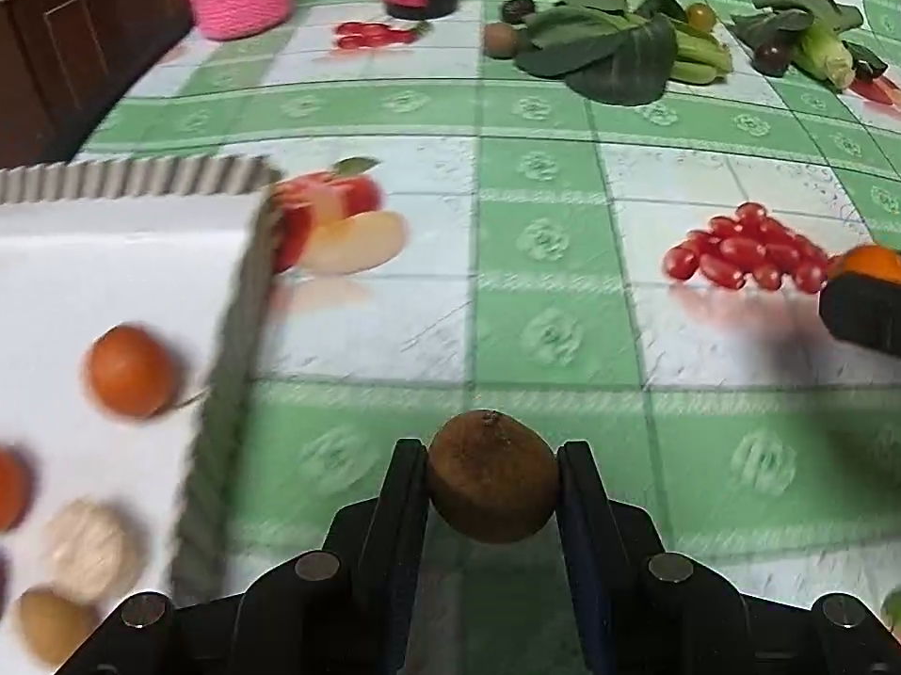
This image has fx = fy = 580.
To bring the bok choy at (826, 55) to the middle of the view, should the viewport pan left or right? right
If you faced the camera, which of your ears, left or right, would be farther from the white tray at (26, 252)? left
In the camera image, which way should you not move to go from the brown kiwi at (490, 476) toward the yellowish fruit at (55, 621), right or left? right
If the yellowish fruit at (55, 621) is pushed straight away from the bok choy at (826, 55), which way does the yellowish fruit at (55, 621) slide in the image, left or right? left
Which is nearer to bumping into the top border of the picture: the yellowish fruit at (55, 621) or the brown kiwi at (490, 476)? the brown kiwi
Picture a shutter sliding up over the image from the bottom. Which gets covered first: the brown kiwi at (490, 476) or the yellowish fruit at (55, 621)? the yellowish fruit
